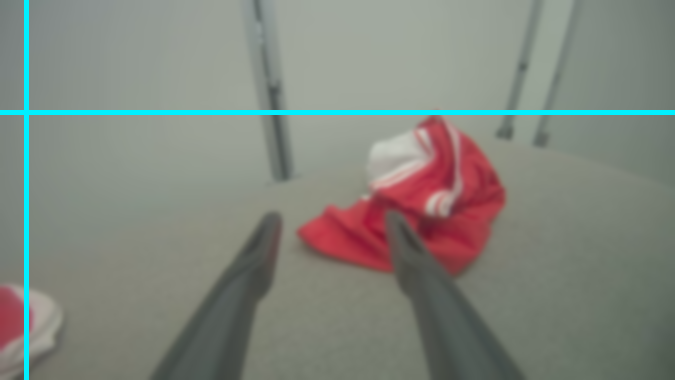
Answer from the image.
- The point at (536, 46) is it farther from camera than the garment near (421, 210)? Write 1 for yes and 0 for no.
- 1
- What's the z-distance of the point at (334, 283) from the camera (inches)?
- Maybe 9.2 in.
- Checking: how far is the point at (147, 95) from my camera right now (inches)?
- It's 21.1 in away.
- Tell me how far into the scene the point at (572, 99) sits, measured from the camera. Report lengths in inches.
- Estimated at 36.1 in.
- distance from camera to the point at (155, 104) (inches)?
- It's roughly 21.6 in from the lens.
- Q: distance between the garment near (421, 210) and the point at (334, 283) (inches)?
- 4.0 in or so.
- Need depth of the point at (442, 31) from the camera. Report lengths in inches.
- Estimated at 31.0 in.
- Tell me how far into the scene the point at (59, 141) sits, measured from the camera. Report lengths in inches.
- Close to 19.5 in.
